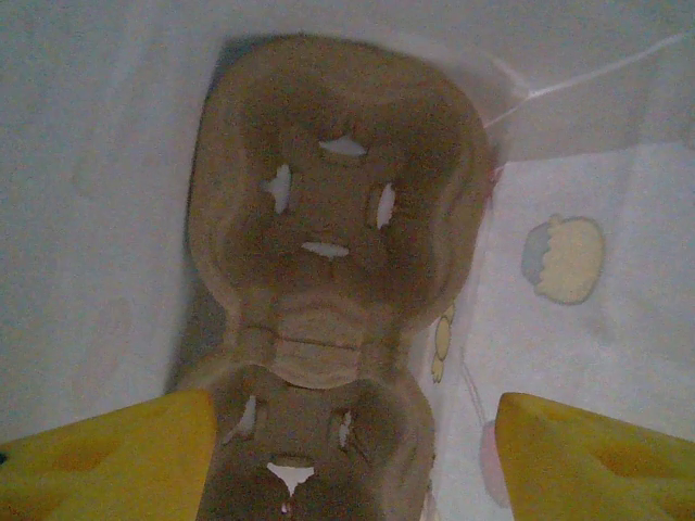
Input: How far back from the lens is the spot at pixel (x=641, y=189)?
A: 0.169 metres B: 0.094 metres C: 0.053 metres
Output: A
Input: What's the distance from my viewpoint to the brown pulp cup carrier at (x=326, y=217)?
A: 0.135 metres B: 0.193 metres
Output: B
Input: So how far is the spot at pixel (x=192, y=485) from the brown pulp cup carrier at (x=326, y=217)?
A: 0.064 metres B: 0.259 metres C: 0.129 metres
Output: C
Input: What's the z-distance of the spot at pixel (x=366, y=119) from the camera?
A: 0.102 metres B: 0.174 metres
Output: B
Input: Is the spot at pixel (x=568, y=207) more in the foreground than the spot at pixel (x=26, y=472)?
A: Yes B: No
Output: B
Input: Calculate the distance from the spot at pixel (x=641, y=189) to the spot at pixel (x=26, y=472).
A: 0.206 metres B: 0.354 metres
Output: A
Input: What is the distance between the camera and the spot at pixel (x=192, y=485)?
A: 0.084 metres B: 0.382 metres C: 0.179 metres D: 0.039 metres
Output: A
